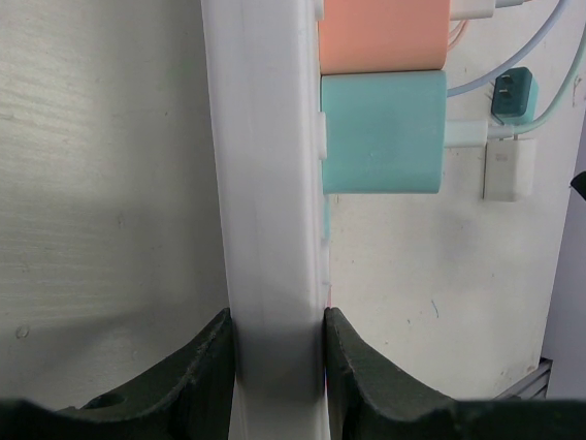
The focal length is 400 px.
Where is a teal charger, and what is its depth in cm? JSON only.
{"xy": [384, 117], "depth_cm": 13.3}
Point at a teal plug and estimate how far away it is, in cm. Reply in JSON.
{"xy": [517, 88], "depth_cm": 35.7}
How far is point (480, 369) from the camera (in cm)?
45.9
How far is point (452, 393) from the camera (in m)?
0.408
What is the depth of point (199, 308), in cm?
17.4
